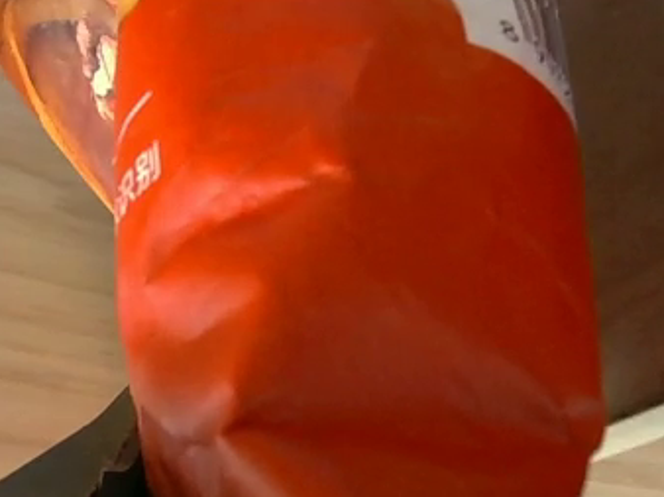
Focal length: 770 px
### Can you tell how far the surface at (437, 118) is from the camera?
Approximately 77 millimetres.

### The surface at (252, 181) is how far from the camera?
Close to 73 millimetres.

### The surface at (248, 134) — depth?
Close to 75 millimetres.

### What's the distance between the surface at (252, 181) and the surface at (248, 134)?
About 5 millimetres, straight-line.

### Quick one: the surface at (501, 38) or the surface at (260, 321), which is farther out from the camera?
Farther: the surface at (501, 38)

